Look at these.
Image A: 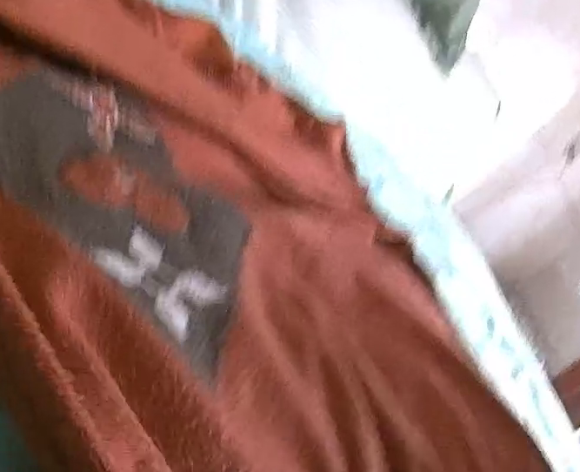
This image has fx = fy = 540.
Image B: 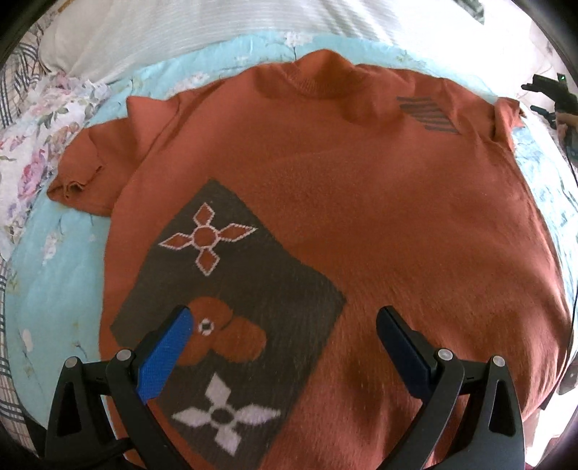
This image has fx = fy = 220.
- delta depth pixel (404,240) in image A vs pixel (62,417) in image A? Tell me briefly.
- 51.4 centimeters behind.
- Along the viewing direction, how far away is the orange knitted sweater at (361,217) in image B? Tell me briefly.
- Somewhere near 17.6 centimeters.
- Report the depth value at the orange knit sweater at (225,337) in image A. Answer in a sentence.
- The camera is 23.0 centimeters from the orange knit sweater at (225,337) in image A.
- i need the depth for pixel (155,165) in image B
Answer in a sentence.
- It's about 18.4 centimeters away.
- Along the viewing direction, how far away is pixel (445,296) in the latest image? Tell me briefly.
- Depth: 13.9 centimeters.
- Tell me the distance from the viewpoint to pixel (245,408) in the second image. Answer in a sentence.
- Its depth is about 11.5 centimeters.
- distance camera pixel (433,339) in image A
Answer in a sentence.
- It's roughly 41.9 centimeters from the lens.
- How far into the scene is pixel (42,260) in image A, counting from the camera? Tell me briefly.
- Roughly 17.0 centimeters.
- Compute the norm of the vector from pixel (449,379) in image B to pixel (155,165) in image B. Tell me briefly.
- About 25.8 centimeters apart.
